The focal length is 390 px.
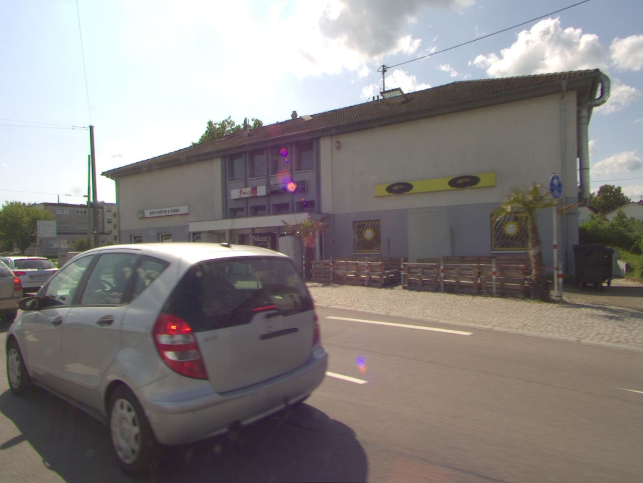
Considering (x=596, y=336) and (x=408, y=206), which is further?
(x=408, y=206)

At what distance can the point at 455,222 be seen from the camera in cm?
1612

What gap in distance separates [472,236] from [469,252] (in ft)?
2.07

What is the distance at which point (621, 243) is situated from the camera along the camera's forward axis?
34847 millimetres

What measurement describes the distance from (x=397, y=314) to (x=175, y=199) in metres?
19.5

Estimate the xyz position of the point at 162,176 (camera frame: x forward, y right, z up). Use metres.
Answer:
(25.68, -10.37, 4.08)

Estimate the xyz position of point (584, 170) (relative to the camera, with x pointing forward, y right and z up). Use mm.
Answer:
(14386, 9530, 2460)

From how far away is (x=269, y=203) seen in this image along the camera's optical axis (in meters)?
21.0

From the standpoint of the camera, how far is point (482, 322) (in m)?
8.24

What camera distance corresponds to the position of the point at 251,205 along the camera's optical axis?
2177 centimetres

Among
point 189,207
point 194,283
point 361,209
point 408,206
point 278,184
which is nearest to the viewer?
point 194,283

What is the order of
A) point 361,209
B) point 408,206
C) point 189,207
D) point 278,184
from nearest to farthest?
point 408,206
point 361,209
point 278,184
point 189,207

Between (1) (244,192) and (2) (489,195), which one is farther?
(1) (244,192)

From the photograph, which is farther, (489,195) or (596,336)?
(489,195)

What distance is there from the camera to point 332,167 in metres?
19.0

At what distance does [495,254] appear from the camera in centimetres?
1535

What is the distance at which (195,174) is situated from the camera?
24.0 metres

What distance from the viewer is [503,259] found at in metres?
14.9

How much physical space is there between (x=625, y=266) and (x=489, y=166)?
23.0 meters

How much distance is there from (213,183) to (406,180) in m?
11.8

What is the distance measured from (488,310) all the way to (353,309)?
327 centimetres

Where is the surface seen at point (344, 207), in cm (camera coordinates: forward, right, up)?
(1878, 108, 153)

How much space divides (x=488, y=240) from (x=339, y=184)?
7.14m
